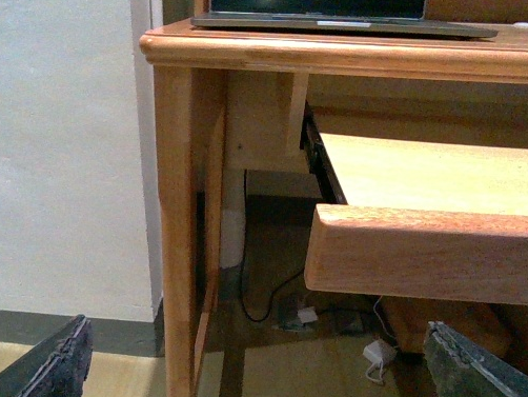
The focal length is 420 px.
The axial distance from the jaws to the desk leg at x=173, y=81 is 0.343 meters.
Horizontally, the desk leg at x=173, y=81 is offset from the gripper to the left.
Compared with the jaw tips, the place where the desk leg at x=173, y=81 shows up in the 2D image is higher.
